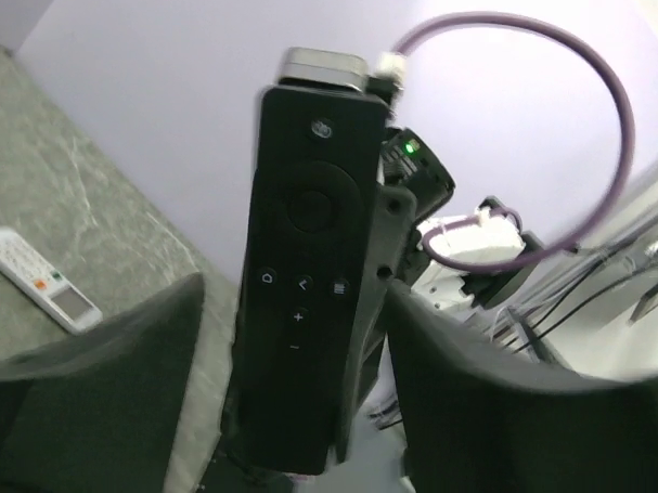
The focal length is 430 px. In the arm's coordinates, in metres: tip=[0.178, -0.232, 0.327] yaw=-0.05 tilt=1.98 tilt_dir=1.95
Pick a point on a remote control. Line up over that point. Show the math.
Remote control: at (322, 132)
Spot straight below the gripper: below the image
Gap right in the image: about -0.030 m
Gap up in the image: about -0.012 m (measured in the arm's xy plane; from this camera angle, the point appears above the landing spot)
Image right, in the arm's axes = (cos(yaw), sin(yaw)) = (cos(-0.05), sin(-0.05)) = (0.999, -0.050)
Image up, in the arm's axes = (-sin(yaw), cos(yaw)) = (0.050, 0.999)
Move = gap right * image right + gap up * image up = -0.030 * (0.999, -0.050) + (-0.012) * (0.050, 0.999) = (-0.031, -0.010) m
Target = tip + move = (0.178, -0.232) + (-0.031, -0.010) = (0.147, -0.242) m
Length of the move = sqrt((-0.031)^2 + (-0.010)^2) = 0.033 m
Already lined up (within 0.02 m)? 0.033 >= 0.02, so no
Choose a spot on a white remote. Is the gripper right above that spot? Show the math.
White remote: at (5, 249)
Spot straight below the gripper: below the image
Gap right in the image: about -0.168 m
Gap up in the image: about 0.274 m
Image right, in the arm's axes = (cos(yaw), sin(yaw)) = (cos(-0.05), sin(-0.05)) = (0.999, -0.050)
Image up, in the arm's axes = (-sin(yaw), cos(yaw)) = (0.050, 0.999)
Move = gap right * image right + gap up * image up = -0.168 * (0.999, -0.050) + 0.274 * (0.050, 0.999) = (-0.154, 0.282) m
Target = tip + move = (0.178, -0.232) + (-0.154, 0.282) = (0.024, 0.050) m
Length of the move = sqrt((-0.154)^2 + 0.282^2) = 0.321 m
Lined up (within 0.02 m)? 0.321 >= 0.02, so no
